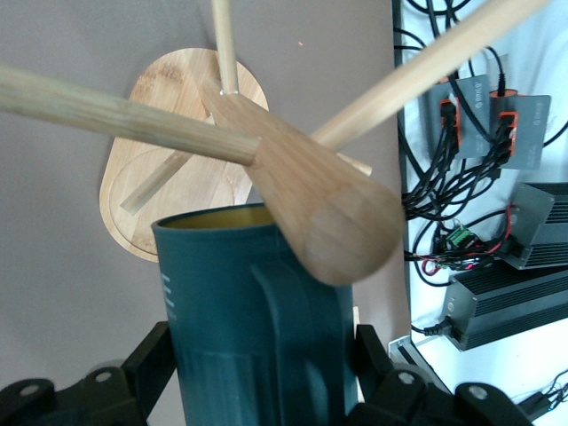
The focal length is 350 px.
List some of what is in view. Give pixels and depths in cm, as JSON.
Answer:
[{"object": "cup", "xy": [257, 328], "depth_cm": 11.2}]

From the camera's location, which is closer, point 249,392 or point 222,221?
point 249,392

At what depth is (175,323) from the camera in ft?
0.410

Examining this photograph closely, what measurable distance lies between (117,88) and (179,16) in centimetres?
8.1

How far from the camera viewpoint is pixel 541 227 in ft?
1.559

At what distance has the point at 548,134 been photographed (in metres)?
0.481

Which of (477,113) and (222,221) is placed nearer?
(222,221)

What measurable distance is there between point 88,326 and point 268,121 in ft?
1.185

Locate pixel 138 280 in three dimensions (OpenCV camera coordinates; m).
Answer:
(-0.164, 0.070, 0.379)

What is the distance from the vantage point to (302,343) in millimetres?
114

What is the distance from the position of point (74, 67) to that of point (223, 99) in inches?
5.91

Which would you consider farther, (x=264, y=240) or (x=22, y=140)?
(x=22, y=140)

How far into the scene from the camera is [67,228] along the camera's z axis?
332 millimetres

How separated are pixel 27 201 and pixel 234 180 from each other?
0.622 feet

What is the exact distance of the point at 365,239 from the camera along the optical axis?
3.50 inches

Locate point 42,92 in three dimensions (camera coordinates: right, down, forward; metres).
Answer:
(-0.052, -0.026, 0.072)

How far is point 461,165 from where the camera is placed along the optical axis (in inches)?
17.06

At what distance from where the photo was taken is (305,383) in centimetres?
11.6
